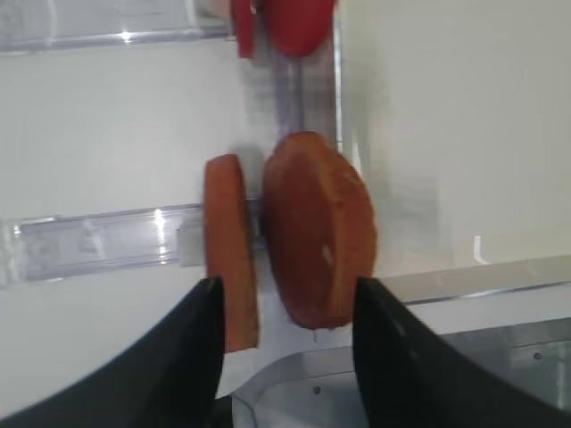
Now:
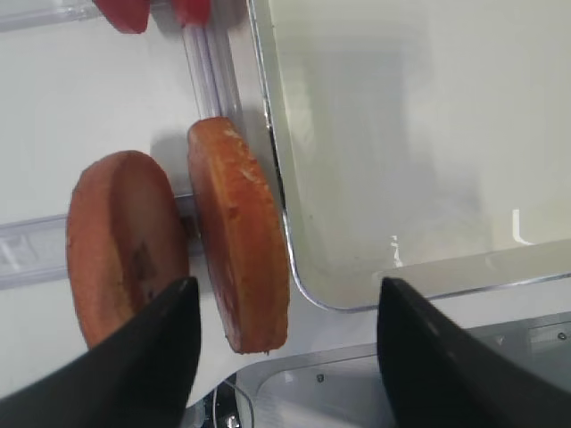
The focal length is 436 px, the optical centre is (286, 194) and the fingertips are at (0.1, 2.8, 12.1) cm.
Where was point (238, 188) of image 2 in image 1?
[343, 187]
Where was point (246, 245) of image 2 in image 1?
[349, 231]
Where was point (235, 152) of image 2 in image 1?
[337, 160]
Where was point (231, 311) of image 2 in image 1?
[315, 293]
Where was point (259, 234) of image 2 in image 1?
[359, 224]
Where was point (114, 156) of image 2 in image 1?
[226, 157]
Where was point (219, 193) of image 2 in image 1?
[327, 189]
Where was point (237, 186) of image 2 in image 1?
[343, 186]
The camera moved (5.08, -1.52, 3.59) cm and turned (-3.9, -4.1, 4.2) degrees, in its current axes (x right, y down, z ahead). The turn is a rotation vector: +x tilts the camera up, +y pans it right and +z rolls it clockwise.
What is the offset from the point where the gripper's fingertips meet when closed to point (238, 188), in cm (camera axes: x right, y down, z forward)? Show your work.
Same point in image 1: (343, 187)
Lens distortion: small
With the camera's turn undone = (343, 187) rotated by (3.9, 4.1, -4.2) degrees = (374, 152)
Shift in x = 374 − 238 = 136 px
Pixels from centre = 374 − 286 = 88 px
Depth = (focal length × move right − pixels from centre × move ahead) / shift = (436 × 5.08 − 88 × 3.59) / 136 = (2214.88 − 315.92) / 136 = 1898.96 / 136 = 14.0 cm
Right of the camera = (x − centre x) × depth / focal length = (238 − 286) × 14.0 / 436 = -1.5 cm
Down from the camera = (y − centre y) × depth / focal length = (188 − 194) × 14.0 / 436 = -0.2 cm
Offset = (right, down, depth) − fingertips = (-1.5, -0.2, 14.0) − (0.1, 2.8, 12.1) = (-1.6, -3.0, 1.9) cm
If I closed now, would that point be between the fingertips? no
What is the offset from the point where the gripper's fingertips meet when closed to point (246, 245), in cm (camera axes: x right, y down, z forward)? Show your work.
Same point in image 1: (349, 231)
Lens distortion: small
With the camera's turn undone = (349, 231) rotated by (3.9, 4.1, -4.2) degrees = (382, 196)
Shift in x = 382 − 246 = 136 px
Pixels from centre = 382 − 286 = 96 px
Depth = (focal length × move right − pixels from centre × move ahead) / shift = (436 × 5.08 − 96 × 3.59) / 136 = (2214.88 − 344.64) / 136 = 1870.24 / 136 = 13.8 cm
Right of the camera = (x − centre x) × depth / focal length = (246 − 286) × 13.8 / 436 = -1.3 cm
Down from the camera = (y − centre y) × depth / focal length = (245 − 194) × 13.8 / 436 = 1.6 cm
Offset = (right, down, depth) − fingertips = (-1.3, 1.6, 13.8) − (0.1, 2.8, 12.1) = (-1.4, -1.2, 1.7) cm
If I closed now, would that point be between the fingertips? no
